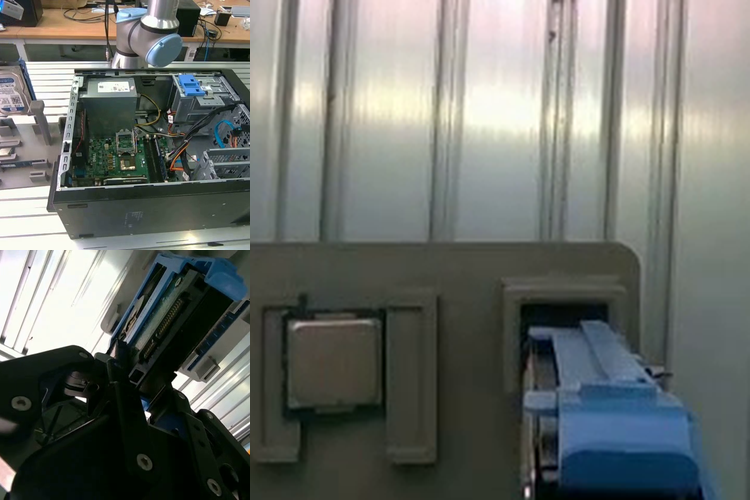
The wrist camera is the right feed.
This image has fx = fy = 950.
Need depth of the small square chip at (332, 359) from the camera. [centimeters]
approx. 33.1 cm
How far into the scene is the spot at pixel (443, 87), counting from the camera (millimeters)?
approx. 350 mm
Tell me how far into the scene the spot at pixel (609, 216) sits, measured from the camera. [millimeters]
approx. 347 mm
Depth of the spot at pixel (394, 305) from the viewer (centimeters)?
approx. 33.2 cm
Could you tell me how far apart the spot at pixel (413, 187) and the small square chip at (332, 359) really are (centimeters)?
approx. 6.8 cm
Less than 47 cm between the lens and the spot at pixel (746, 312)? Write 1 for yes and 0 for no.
1
